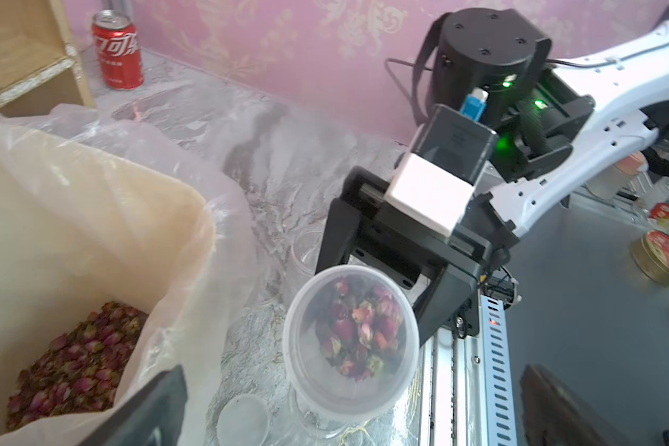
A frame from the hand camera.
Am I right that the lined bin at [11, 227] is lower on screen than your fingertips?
No.

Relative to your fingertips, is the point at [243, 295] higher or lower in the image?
The point at [243, 295] is higher in the image.

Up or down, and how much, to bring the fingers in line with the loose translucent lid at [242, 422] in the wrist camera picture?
I'd say 0.315 m down.

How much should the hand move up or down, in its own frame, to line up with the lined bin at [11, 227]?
The up/down offset of the lined bin at [11, 227] from the tool axis, in the gripper's frame, is 0.076 m down.

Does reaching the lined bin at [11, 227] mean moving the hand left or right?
For the lined bin at [11, 227], it's left.

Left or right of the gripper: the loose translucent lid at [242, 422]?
The answer is left.

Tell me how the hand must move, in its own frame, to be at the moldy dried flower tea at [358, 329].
Measured from the fingertips in the gripper's own frame, the moldy dried flower tea at [358, 329] lies 0.002 m right, 0.032 m down and 0.046 m forward.

